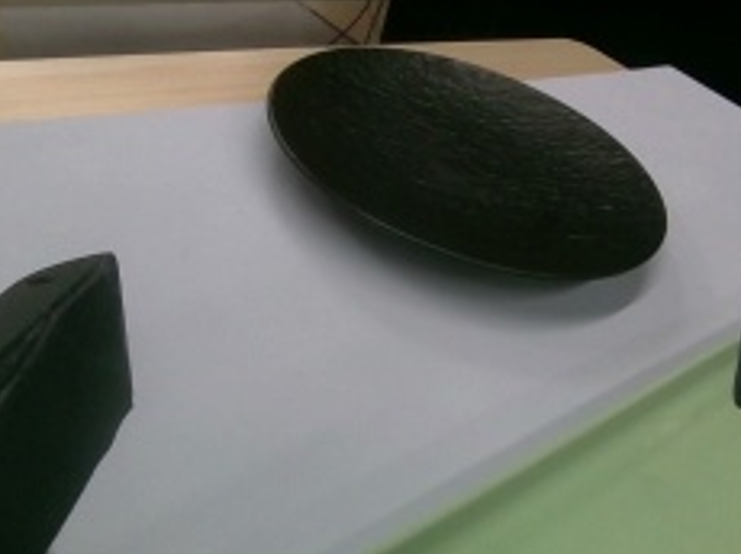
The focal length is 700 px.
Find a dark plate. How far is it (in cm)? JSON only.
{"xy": [436, 146], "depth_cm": 37.8}
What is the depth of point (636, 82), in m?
0.576
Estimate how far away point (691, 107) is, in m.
0.556
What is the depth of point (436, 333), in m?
0.272
